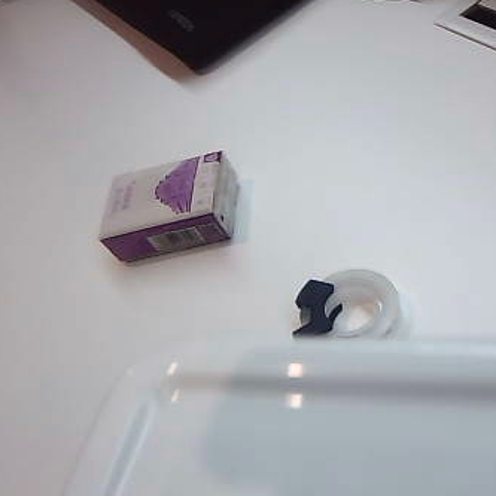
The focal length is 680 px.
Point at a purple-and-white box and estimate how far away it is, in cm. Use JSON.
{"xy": [179, 206], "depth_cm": 39.0}
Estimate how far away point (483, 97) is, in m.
0.406
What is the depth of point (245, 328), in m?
0.359
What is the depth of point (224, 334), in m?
0.360
